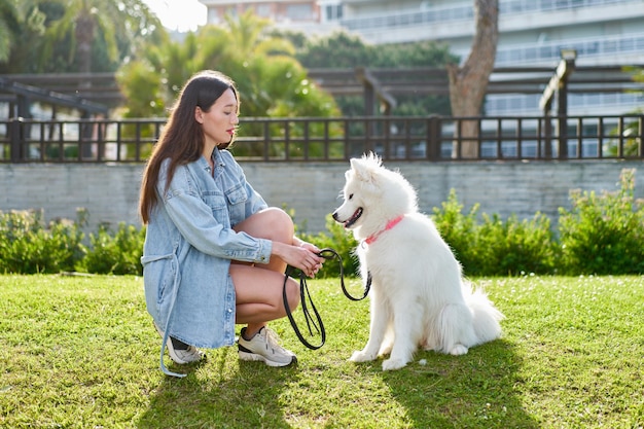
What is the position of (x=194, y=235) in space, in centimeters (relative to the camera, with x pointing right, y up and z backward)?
(-65, -11, -367)

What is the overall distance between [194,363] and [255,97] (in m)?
12.8

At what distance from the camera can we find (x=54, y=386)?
3979 mm

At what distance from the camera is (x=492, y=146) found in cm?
4316

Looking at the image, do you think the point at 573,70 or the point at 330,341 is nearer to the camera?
the point at 330,341

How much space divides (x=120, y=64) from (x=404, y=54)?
678 inches

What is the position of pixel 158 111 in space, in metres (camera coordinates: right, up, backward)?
(-3.93, 2.48, -17.20)

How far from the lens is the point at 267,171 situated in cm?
1299

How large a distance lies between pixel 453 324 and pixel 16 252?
645 cm

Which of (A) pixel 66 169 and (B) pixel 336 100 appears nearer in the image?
(A) pixel 66 169

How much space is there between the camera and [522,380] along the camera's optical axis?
397cm

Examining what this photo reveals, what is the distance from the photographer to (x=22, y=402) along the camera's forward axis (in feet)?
12.5

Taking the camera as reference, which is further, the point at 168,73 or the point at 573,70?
the point at 168,73

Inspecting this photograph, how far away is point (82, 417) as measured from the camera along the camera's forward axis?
3.65 meters

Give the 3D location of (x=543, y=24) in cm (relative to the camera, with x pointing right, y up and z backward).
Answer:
(1545, 1326, -4969)

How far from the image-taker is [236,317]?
3.93 meters

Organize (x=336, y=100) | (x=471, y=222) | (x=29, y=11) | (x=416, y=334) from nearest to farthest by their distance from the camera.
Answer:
(x=416, y=334) → (x=471, y=222) → (x=29, y=11) → (x=336, y=100)

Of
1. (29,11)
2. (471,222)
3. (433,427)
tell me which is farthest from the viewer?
(29,11)

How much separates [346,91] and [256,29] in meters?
4.71

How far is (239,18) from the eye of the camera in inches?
1003

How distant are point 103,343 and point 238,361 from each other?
980 mm

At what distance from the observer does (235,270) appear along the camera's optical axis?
12.6 feet

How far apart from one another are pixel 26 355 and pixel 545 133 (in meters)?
13.6
